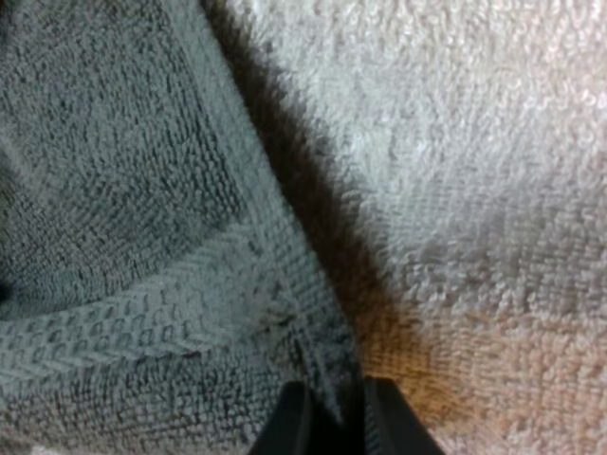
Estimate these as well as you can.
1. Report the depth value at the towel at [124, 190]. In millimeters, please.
144
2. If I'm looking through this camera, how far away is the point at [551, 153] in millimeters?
122
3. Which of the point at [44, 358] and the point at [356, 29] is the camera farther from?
point at [44, 358]
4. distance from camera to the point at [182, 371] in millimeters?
134
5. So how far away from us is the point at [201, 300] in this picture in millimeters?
137
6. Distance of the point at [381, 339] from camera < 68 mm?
No.
